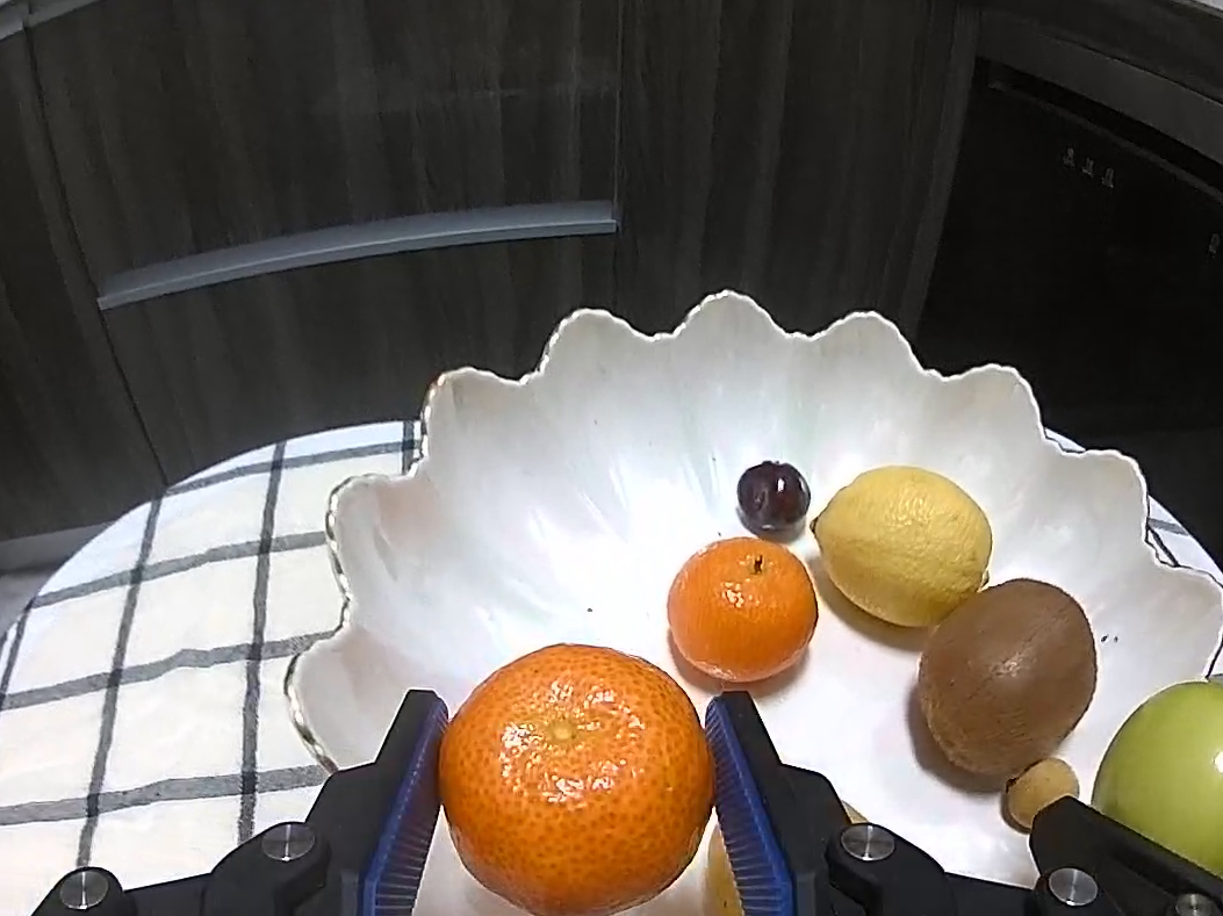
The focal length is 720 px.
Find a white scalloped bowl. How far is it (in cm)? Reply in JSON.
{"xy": [585, 435], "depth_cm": 27.0}
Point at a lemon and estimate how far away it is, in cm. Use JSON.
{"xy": [901, 545], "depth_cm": 21.1}
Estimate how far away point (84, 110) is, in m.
0.49
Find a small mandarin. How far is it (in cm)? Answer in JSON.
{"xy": [741, 604], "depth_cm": 20.8}
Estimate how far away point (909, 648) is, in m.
0.23
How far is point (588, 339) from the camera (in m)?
0.27
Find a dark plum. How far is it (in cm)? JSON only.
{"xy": [774, 499], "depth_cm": 26.0}
